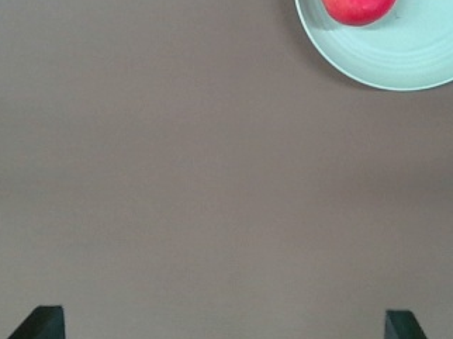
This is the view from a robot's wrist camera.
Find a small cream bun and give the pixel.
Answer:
I don't see the small cream bun anywhere in the frame.
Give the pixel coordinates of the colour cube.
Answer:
I can't find the colour cube in this picture.
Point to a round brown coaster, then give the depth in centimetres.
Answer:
I don't see any round brown coaster in this image.
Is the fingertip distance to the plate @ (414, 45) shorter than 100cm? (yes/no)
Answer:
Yes.
